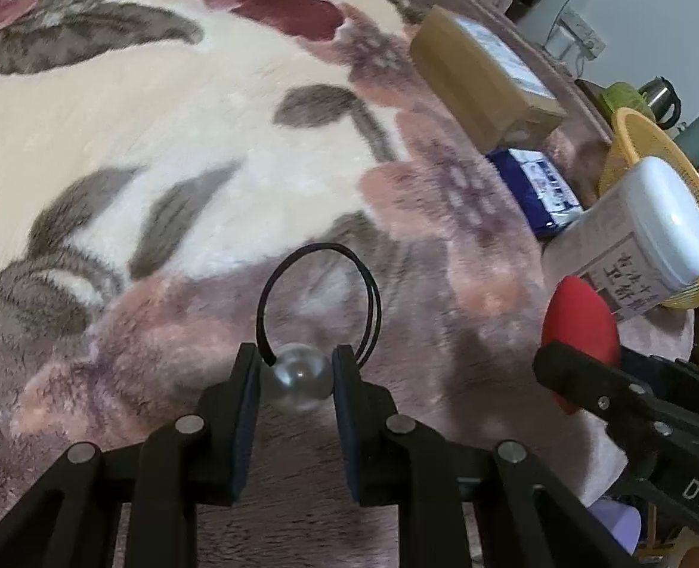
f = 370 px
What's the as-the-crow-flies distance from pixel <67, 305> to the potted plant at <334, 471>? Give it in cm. not in view
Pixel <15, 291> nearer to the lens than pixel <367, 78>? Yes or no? yes
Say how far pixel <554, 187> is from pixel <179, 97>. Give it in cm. 35.5
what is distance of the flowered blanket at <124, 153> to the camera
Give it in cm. 20.6
